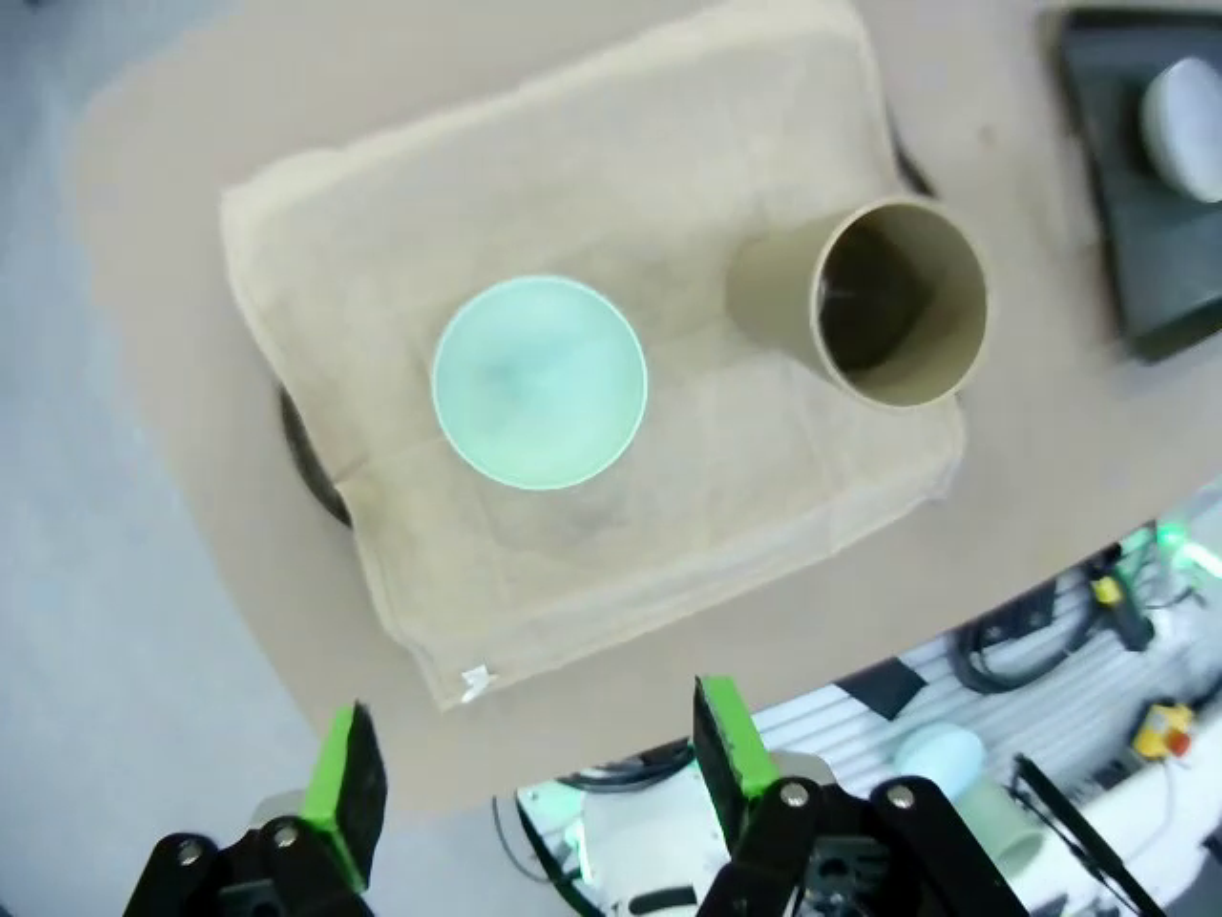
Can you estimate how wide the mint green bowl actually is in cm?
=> About 11.4 cm
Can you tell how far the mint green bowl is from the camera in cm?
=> About 39.4 cm
